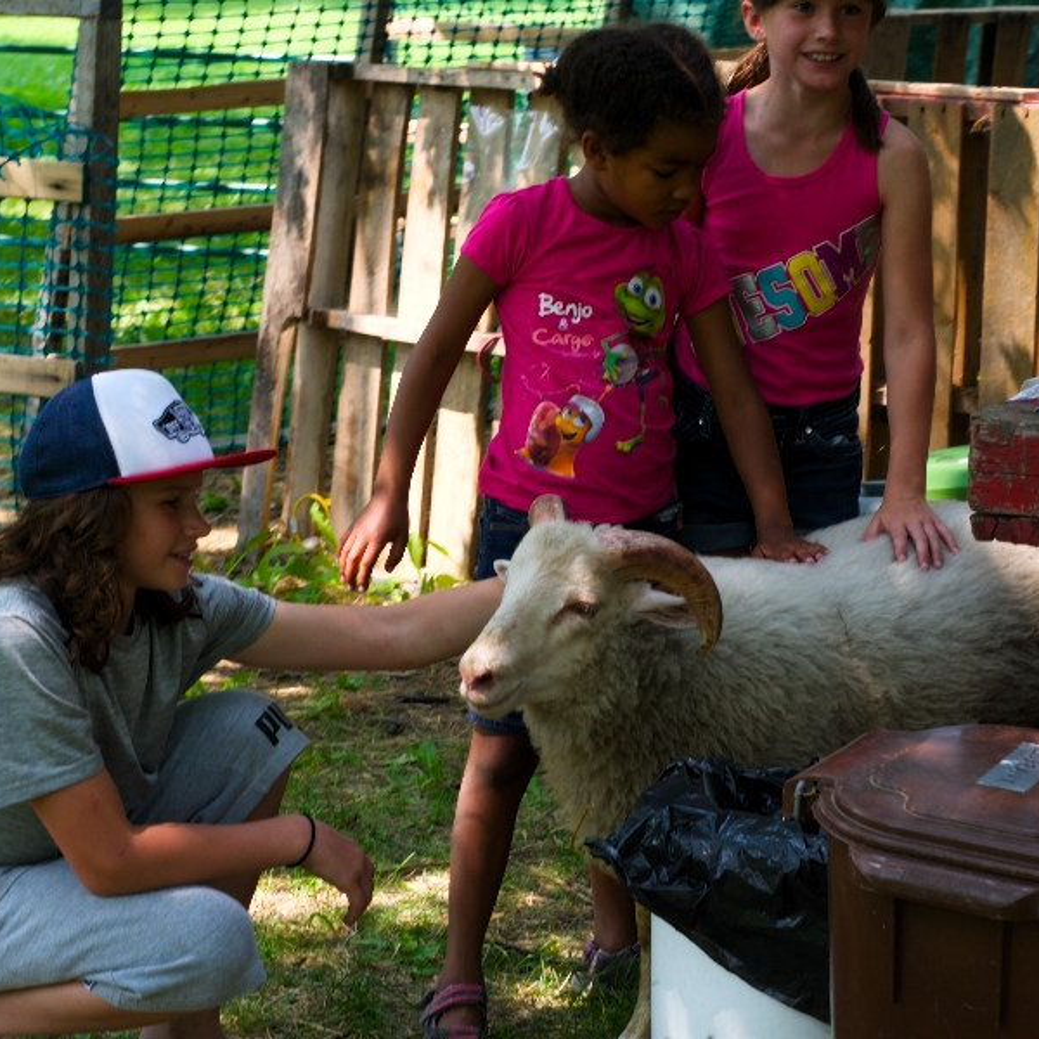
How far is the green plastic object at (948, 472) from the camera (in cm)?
431.2
